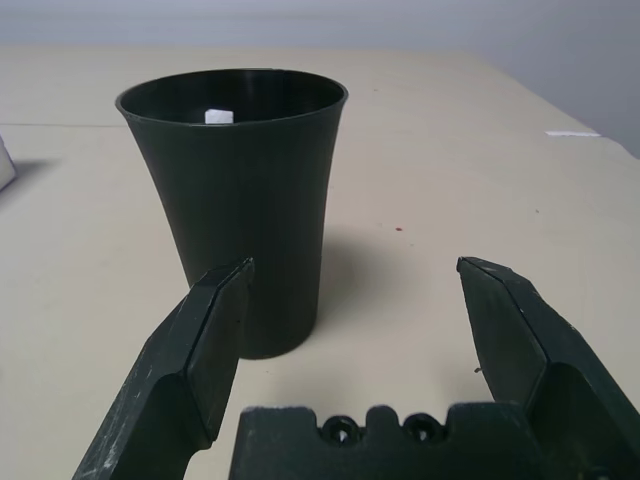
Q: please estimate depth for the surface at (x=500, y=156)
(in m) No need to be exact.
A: 0.39 m.
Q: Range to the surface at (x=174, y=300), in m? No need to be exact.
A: 0.22 m.
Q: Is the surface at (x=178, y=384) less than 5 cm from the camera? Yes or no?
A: No.
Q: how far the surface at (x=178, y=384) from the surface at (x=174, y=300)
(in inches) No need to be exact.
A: 6 in.
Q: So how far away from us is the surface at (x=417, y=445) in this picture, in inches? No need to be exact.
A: 2 in.
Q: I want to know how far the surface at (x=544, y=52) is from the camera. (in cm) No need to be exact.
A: 93 cm.
